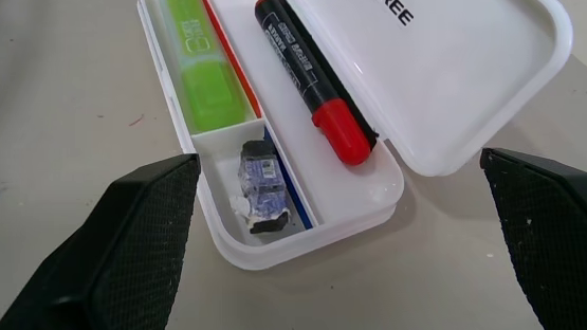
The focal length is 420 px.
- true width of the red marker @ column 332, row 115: 1.6cm
